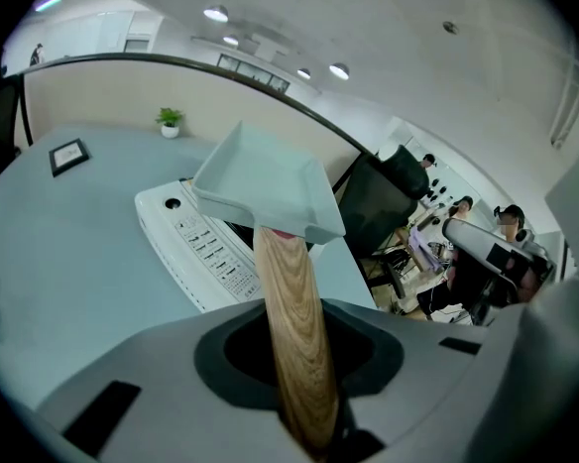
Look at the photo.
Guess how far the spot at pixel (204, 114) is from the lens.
Around 40.9 centimetres
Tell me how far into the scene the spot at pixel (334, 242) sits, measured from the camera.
Around 46.7 centimetres
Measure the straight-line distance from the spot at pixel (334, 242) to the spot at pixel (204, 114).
Around 63.9 centimetres
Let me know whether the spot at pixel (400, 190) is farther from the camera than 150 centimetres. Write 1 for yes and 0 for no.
0
